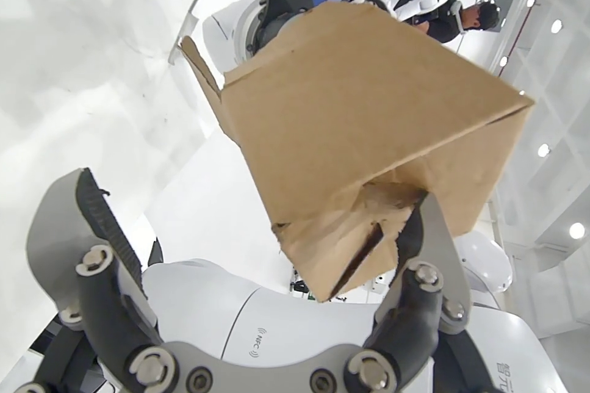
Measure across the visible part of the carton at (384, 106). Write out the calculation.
Real size: about 8.0 cm
Endpoints: (250, 173), (473, 63)
Apparent size = sqrt((473 - 250)^2 + (173 - 63)^2) = 249 px
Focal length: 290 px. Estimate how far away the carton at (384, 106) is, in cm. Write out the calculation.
Distance = focal length * real size / apparent size = 290 * 8.0 / 249 = 9.3 cm
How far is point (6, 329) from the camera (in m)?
0.26
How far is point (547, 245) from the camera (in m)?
4.62
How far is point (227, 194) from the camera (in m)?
2.66
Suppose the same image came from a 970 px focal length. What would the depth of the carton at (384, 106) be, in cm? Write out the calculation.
Distance = focal length * real size / apparent size = 970 * 8.0 / 249 = 31.2 cm
